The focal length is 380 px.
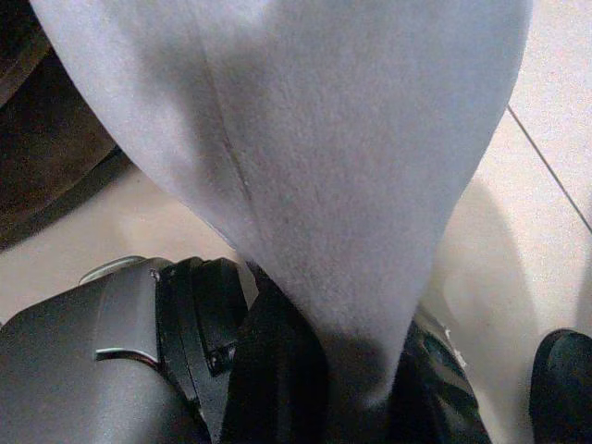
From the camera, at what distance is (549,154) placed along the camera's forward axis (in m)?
0.446

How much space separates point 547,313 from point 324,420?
48.2 cm

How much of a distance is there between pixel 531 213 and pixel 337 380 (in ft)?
1.552

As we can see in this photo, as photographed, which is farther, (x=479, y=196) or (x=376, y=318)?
(x=479, y=196)

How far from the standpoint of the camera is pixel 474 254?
0.444 meters

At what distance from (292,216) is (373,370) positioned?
2.8cm

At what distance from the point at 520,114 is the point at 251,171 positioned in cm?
48.7

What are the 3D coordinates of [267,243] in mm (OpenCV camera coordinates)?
(-5, 4, 60)

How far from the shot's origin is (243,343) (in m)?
0.060

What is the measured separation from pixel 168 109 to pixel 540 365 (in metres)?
0.518

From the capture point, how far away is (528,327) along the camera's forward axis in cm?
43.7

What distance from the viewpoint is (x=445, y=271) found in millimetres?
444

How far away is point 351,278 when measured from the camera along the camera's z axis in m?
0.059

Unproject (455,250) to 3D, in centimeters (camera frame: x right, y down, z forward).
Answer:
(18.7, 3.6, 44.5)

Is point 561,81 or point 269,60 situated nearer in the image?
point 269,60

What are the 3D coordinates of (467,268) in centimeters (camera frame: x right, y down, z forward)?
(20.1, 5.7, 44.3)

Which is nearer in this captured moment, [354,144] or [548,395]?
[354,144]

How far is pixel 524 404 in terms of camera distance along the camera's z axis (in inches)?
16.76

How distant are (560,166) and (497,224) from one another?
0.103 meters

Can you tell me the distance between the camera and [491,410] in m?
0.425

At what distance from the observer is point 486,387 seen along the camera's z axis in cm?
42.9
